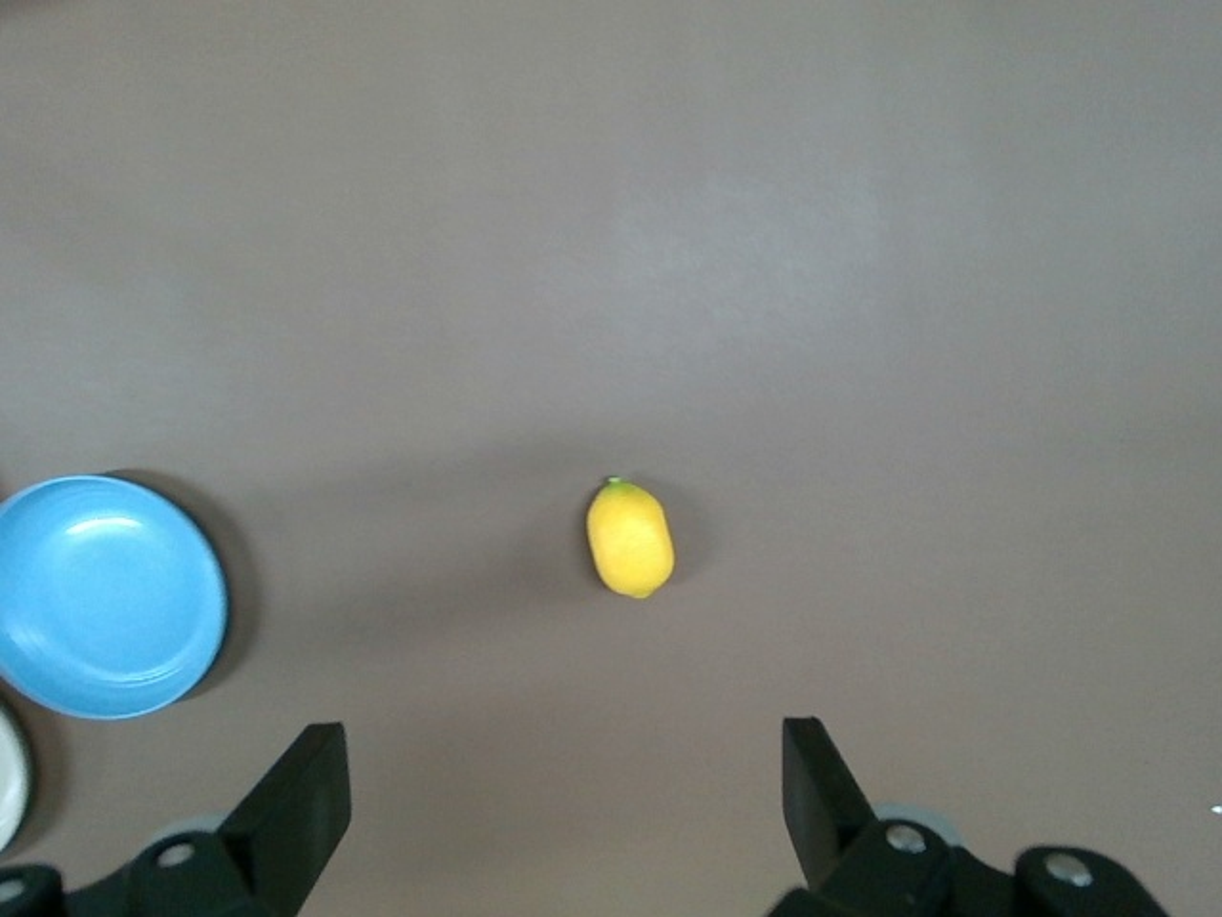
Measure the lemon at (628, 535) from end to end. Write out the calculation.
Real size ≈ 8.9 cm
Opposite edges: (614, 479), (643, 596)
Size in pixels = √((643 − 614)² + (596 − 479)²) = 121 px
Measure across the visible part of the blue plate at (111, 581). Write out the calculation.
Real size ≈ 19.4 cm
Opposite edges: (113, 478), (113, 717)
Size in pixels = 717 − 478 = 239 px
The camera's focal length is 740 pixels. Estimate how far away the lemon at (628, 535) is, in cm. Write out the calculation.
Distance = focal length × real size / size in pixels = 740 × 8.9 / 121 = 54.4 cm
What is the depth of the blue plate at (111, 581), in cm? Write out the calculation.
Distance = focal length × real size / size in pixels = 740 × 19.4 / 239 = 60.1 cm
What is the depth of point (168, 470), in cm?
58.5
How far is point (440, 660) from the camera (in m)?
0.60
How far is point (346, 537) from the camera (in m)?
0.59
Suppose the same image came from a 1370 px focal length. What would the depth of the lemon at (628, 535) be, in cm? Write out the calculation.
Distance = focal length × real size / size in pixels = 1370 × 8.9 / 121 = 100.8 cm
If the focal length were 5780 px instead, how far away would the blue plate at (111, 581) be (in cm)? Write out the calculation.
Distance = focal length × real size / size in pixels = 5780 × 19.4 / 239 = 469.2 cm
